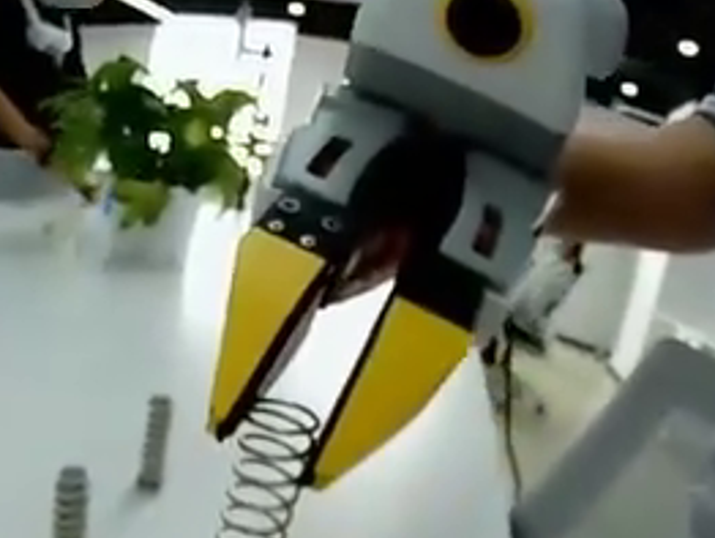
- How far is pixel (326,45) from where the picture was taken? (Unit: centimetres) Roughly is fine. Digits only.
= 529
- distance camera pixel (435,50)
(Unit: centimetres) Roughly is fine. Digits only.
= 18
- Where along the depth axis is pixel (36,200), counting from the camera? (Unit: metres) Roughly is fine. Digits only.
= 1.37
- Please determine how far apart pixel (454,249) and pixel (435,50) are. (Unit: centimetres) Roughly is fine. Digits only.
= 7
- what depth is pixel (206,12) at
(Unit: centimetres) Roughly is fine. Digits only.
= 545
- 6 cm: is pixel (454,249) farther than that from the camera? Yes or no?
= yes
